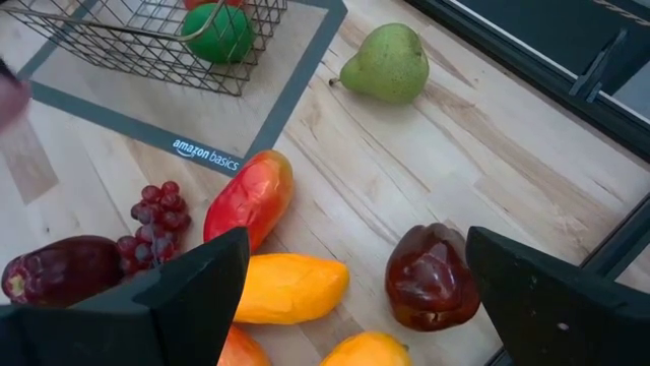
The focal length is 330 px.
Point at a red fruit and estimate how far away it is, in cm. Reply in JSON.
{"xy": [152, 193], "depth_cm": 33.3}
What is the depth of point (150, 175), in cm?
38.6
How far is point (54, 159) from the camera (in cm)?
41.2
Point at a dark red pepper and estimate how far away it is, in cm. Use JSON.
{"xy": [432, 291], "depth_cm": 23.8}
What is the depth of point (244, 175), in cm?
30.9
